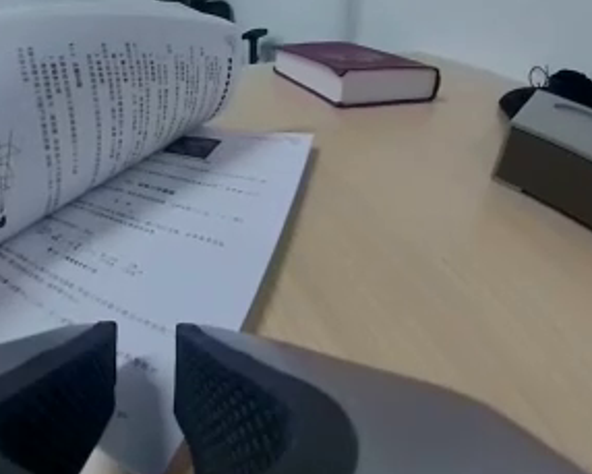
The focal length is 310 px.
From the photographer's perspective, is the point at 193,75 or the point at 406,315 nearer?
the point at 406,315

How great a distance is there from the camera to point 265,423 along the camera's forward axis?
7.6cm

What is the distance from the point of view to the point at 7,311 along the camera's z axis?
10.0 centimetres

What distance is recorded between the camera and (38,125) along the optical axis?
0.110m

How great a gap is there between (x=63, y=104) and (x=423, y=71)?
0.420 metres

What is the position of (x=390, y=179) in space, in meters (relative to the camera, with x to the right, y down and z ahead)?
(0.072, -0.041, 0.249)

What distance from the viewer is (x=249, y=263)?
158 mm

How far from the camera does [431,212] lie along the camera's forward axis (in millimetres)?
221

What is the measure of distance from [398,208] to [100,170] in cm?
19.4

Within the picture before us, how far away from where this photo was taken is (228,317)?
133 mm

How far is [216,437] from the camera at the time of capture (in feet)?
0.301

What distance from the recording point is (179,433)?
9.6 cm

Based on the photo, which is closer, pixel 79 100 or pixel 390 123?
pixel 79 100

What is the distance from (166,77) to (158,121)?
3.1cm

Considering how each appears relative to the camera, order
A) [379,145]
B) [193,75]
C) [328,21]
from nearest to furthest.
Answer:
[193,75]
[379,145]
[328,21]

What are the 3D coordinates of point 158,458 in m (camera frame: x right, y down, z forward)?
(-0.036, 0.074, 0.088)

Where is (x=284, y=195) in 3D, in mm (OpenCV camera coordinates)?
(-6, -26, 206)

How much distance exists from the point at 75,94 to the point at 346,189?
0.613 feet

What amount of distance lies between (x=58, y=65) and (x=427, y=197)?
24.9cm

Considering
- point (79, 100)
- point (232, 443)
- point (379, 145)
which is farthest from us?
point (379, 145)

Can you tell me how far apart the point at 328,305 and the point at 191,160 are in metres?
0.146

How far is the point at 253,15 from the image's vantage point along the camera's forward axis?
1.325 meters

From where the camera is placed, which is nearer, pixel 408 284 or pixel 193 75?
pixel 408 284
